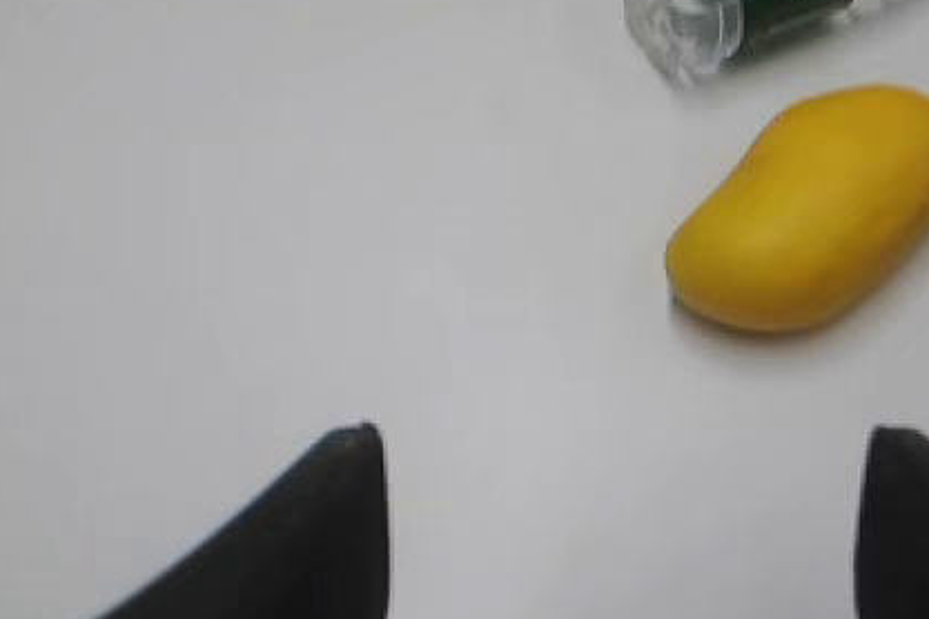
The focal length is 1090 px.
If the photo were mistakenly rotated 180 degrees and then flipped top-to-bottom, which side of centre would the yellow mango be on, left or right?
A: left
B: right
A
Which gripper side, left or right, should face away from the yellow mango for a sideways push, as the camera sees it?
A: left
B: right
A
